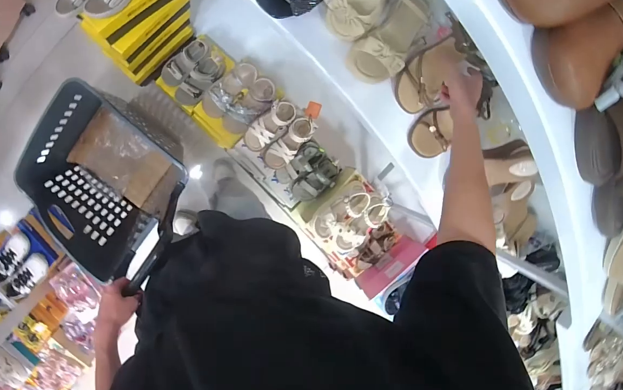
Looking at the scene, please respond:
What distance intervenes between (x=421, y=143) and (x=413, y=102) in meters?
0.080

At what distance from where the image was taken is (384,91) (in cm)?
62.0

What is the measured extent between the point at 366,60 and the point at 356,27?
68 millimetres

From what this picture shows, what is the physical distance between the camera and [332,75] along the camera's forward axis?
597mm

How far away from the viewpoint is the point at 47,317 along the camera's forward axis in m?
0.927

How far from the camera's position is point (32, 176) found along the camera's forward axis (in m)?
0.736

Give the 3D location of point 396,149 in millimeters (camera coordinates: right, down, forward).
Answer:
(171, -90, 648)

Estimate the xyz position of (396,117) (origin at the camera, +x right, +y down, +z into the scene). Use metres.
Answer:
(0.172, -0.152, 0.634)

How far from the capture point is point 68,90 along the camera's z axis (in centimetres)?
70.7

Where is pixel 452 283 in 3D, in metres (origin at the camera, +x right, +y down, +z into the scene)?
(0.148, 0.085, 0.312)

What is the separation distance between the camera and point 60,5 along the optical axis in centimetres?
55.8

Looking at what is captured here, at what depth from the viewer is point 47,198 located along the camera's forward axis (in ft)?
2.516

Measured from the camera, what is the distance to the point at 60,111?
28.96 inches

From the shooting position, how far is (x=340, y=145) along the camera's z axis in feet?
4.416
